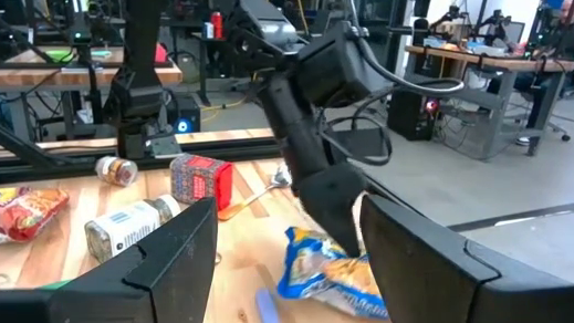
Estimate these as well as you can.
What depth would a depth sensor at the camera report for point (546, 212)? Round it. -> Relative to the camera, point (546, 212) sits at a depth of 8 feet.
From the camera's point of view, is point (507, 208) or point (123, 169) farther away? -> Comparing point (123, 169) with point (507, 208), the object at greater depth is point (507, 208).
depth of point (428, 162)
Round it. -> The depth of point (428, 162) is 10 feet.
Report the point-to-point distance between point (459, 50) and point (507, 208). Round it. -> The actual distance between point (459, 50) and point (507, 208) is close to 5 feet.
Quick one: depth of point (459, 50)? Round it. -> From the lens, point (459, 50) is about 11 feet away.
